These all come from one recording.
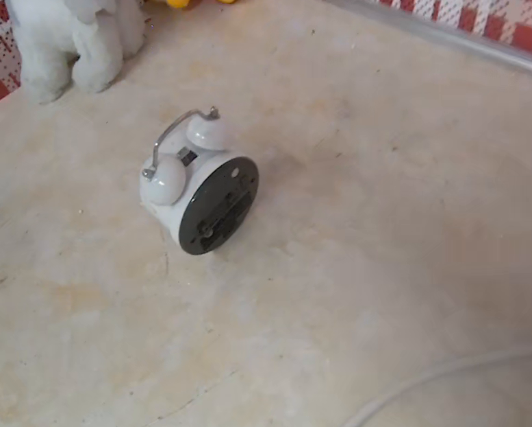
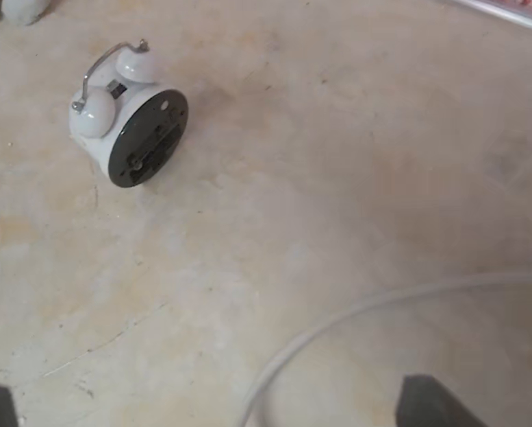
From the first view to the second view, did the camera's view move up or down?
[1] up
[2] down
2
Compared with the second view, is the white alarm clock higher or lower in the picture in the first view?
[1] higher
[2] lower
2
